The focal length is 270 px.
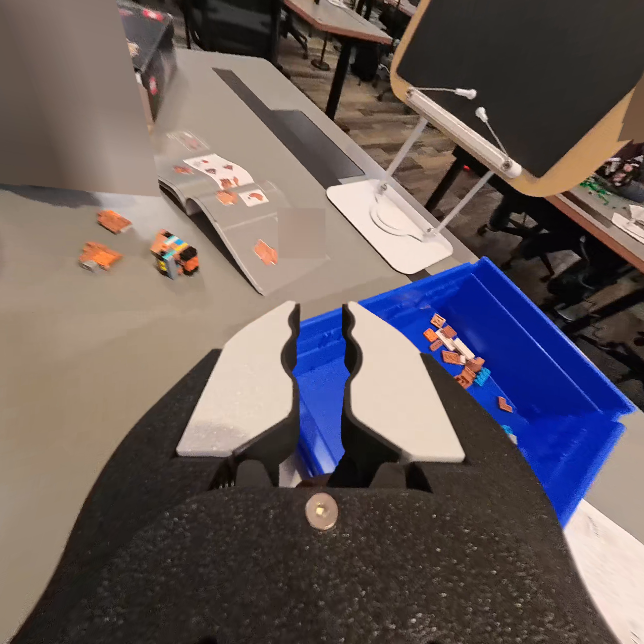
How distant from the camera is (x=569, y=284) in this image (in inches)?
64.47

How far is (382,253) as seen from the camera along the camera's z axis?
1.459 feet

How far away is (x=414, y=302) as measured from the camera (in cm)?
30.9

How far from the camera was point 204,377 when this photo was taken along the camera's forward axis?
0.272 feet

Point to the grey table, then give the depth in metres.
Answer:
(104,348), 0.259 metres

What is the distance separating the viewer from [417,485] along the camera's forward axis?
6.2cm

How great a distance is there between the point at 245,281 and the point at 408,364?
292 mm

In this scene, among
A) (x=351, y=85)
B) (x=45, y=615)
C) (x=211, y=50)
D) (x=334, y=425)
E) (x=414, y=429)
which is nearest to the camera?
(x=45, y=615)

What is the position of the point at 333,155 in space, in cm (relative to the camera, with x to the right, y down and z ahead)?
(2.5, -35.9, 58.1)

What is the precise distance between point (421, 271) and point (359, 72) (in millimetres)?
4429

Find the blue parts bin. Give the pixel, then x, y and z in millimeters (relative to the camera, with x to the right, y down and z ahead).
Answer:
[543,334], at (253, 14, 308)

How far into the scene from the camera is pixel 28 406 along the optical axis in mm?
221

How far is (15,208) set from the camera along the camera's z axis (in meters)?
0.310

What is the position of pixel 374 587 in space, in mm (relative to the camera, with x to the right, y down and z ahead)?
(8, 41, 41)

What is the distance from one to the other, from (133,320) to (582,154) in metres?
0.545

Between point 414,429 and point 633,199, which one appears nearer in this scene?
point 414,429

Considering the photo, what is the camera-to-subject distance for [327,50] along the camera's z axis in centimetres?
378.9

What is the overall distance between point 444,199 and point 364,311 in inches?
107.11

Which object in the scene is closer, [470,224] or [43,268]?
[43,268]
